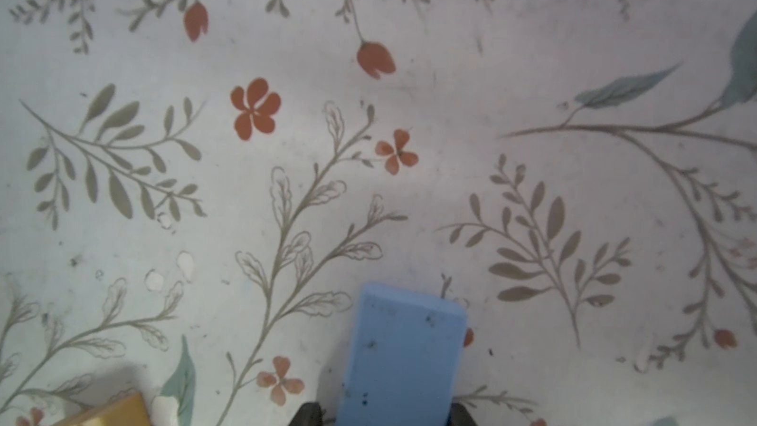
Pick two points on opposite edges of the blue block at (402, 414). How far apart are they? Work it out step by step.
True span ≈ 2.8 cm
Edge pixels: (340, 402), (446, 423)
Apparent span = √((446 - 340)² + (423 - 402)²) = 108 px
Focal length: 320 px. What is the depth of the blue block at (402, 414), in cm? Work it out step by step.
Distance = focal length × true span / apparent span = 320 × 2.8 / 108 = 8.3 cm
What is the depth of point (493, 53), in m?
0.093
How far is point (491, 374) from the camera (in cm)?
9.7
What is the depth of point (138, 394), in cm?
10.3
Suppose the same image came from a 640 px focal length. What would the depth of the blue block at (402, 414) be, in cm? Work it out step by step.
Distance = focal length × true span / apparent span = 640 × 2.8 / 108 = 16.6 cm
